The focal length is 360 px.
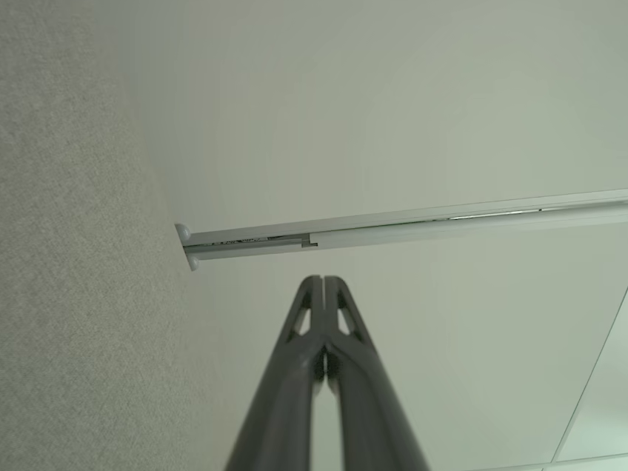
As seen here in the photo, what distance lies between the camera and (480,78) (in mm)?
635

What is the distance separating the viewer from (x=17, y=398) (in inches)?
6.22

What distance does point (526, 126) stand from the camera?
0.667 meters

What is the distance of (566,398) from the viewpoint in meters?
0.961

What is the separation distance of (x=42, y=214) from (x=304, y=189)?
1.811 ft

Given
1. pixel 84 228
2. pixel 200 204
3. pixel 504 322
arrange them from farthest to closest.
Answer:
pixel 504 322, pixel 200 204, pixel 84 228

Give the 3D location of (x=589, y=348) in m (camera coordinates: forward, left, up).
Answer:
(0.879, -0.717, -0.293)

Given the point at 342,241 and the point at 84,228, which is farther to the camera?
the point at 342,241

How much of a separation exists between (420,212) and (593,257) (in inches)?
16.78

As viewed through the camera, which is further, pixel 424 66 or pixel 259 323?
pixel 259 323

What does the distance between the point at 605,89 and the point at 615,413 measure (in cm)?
98.0

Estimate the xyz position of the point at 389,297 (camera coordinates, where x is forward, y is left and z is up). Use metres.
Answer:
(0.834, -0.176, -0.145)

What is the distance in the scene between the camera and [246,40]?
2.032ft

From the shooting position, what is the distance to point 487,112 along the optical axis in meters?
0.659

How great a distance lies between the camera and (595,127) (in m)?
0.665

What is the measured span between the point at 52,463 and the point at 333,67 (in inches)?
24.88

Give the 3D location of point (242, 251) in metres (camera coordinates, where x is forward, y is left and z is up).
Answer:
(0.788, 0.155, -0.035)

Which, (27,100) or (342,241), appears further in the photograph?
(342,241)

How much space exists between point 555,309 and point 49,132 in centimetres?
100.6

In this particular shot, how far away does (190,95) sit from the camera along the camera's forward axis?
65.7 centimetres

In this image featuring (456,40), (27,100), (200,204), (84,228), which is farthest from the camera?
(200,204)

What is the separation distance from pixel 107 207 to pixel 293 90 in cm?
47.1

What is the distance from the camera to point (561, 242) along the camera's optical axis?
0.772m
